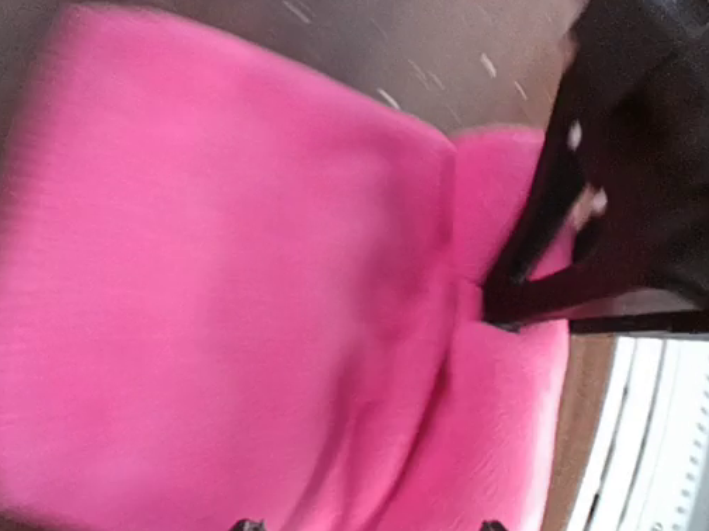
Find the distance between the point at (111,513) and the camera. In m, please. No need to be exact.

0.11

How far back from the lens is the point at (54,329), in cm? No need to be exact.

11

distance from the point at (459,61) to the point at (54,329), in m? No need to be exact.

0.19

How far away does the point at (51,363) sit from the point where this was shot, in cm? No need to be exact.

11

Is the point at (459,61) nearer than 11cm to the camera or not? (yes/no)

No.

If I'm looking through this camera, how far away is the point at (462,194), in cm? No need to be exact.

16

